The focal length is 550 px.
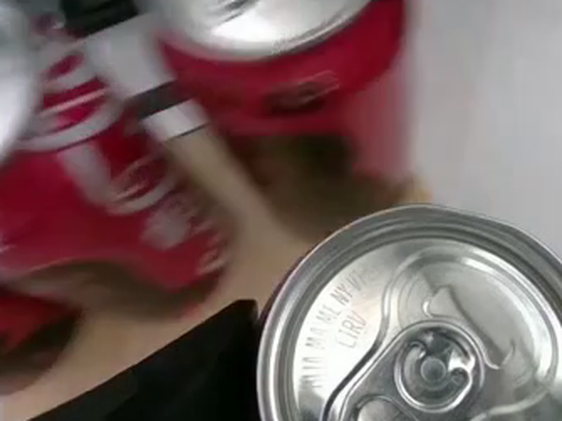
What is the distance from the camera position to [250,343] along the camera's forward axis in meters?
0.092

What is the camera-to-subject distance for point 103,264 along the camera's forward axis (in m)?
0.158

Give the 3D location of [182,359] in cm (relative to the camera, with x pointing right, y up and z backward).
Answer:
(-1.4, -2.2, -8.0)

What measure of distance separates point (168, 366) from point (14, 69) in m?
0.083

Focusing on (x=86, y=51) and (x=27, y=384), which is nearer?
(x=27, y=384)

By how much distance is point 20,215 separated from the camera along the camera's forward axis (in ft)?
0.425

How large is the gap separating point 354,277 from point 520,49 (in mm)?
387

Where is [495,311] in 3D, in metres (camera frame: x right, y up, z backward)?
(0.035, -0.016, -0.084)

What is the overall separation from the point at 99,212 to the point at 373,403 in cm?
9.1

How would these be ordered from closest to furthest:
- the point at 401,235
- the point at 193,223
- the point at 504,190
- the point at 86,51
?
the point at 401,235 → the point at 193,223 → the point at 504,190 → the point at 86,51

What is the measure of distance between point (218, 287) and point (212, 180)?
49 millimetres

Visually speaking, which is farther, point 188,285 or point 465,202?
point 465,202

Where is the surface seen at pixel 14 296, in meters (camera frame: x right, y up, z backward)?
(-0.089, -0.029, -0.196)

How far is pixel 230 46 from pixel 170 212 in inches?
2.63

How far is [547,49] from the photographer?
1.313 ft

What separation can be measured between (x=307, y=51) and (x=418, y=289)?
62mm

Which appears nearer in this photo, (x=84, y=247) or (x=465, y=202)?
(x=84, y=247)

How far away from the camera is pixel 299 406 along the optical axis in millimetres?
83

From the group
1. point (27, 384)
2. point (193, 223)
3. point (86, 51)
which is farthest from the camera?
point (86, 51)

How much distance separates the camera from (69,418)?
65 mm

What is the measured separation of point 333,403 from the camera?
0.083m

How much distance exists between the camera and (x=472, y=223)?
89 millimetres

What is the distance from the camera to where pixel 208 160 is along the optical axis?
0.826 feet
